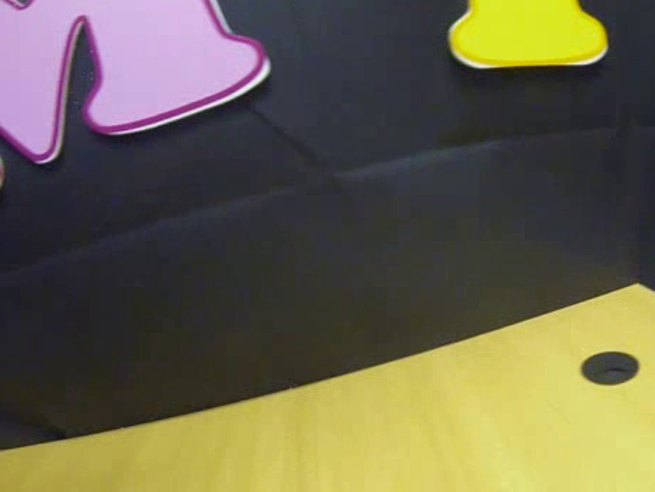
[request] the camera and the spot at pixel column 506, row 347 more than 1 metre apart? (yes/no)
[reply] no
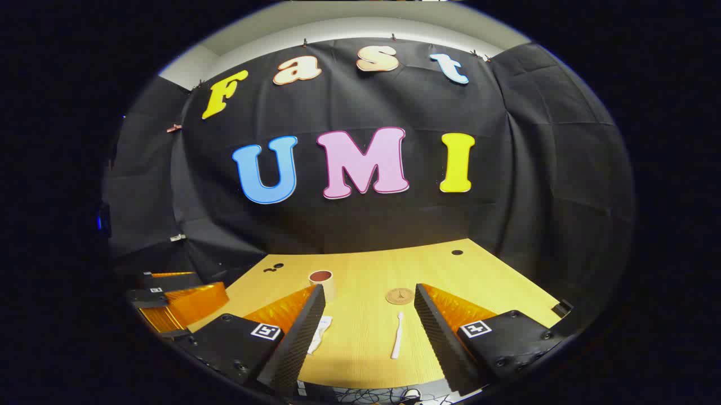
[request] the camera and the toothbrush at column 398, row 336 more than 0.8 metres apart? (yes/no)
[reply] no
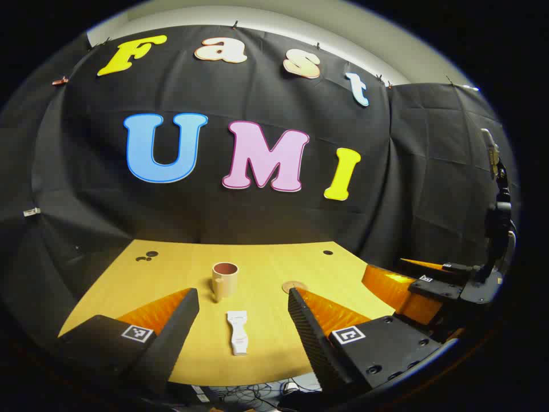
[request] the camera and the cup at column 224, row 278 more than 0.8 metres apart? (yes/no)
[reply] no
